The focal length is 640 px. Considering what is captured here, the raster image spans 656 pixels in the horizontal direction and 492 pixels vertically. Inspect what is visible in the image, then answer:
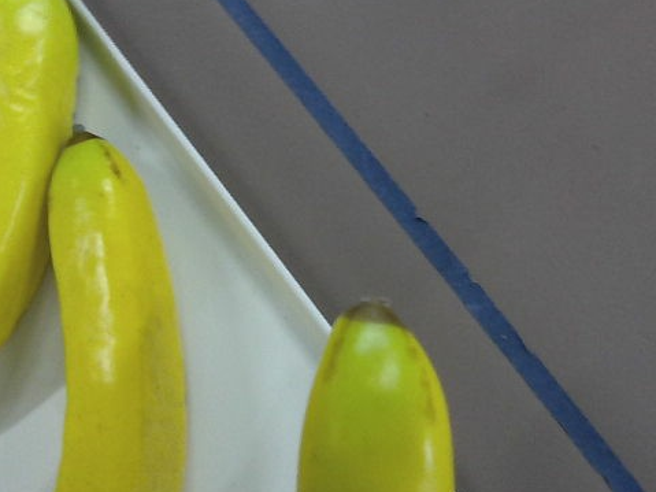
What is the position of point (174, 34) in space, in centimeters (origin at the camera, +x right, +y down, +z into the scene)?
(-6.4, -8.8, 26.5)

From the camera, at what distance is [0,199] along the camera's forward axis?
220 mm

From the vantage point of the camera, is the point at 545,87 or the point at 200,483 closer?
the point at 200,483

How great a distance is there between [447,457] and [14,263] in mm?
162

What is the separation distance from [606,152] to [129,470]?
21.5 centimetres

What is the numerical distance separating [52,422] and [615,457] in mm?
207

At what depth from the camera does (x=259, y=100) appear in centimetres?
26.1

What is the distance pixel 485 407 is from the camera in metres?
0.239

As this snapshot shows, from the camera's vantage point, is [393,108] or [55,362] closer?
[55,362]

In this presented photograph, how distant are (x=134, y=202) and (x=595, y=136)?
0.606ft

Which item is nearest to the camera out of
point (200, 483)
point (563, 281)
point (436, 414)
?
point (436, 414)

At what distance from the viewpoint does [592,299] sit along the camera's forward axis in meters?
0.249

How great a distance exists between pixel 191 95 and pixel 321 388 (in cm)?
15.8

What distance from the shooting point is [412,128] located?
26.0 cm

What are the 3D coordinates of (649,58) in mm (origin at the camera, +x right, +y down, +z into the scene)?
(137, -80, 271)

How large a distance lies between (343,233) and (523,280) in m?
0.073

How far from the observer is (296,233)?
250 mm

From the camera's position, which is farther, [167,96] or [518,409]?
[167,96]

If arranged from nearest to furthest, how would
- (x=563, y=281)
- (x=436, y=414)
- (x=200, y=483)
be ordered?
(x=436, y=414)
(x=200, y=483)
(x=563, y=281)

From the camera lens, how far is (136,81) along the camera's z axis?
9.86 inches

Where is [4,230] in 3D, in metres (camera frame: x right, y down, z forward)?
(-0.111, -0.005, 0.219)

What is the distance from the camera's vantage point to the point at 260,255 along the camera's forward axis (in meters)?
0.241

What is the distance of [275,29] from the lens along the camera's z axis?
26.7 cm
